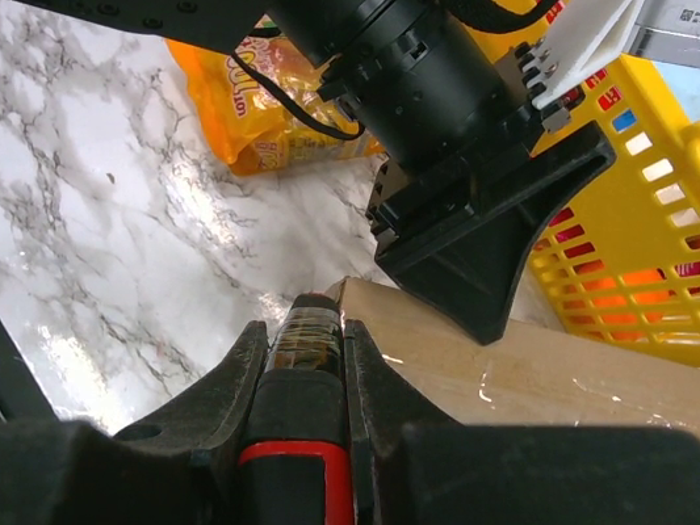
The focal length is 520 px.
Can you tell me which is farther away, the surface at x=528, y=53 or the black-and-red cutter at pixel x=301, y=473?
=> the surface at x=528, y=53
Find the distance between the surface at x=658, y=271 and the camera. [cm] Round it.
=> 34 cm
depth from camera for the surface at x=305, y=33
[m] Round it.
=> 0.19 m
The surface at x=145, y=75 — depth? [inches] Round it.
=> 18 in
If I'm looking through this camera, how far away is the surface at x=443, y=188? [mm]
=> 208 mm
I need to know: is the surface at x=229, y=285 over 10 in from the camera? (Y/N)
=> Y
